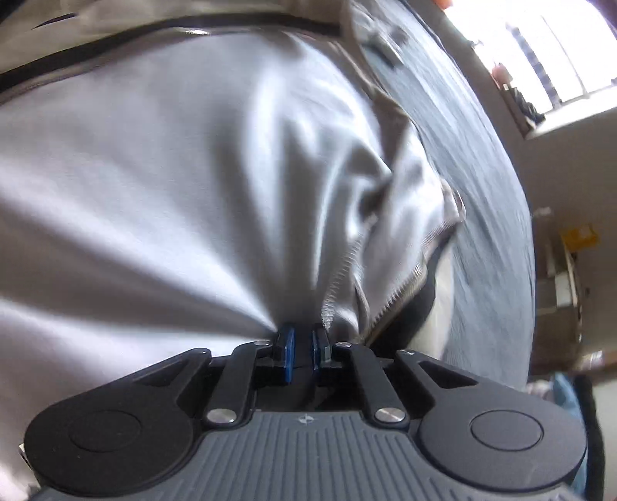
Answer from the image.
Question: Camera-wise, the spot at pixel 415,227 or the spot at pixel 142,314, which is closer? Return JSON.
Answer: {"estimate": "spot at pixel 142,314"}

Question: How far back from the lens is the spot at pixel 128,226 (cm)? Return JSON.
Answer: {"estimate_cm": 10.2}

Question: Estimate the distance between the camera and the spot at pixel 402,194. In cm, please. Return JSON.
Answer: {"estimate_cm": 19.7}

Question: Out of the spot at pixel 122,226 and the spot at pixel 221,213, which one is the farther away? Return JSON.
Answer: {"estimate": "spot at pixel 221,213"}

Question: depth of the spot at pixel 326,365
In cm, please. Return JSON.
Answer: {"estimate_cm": 9.1}

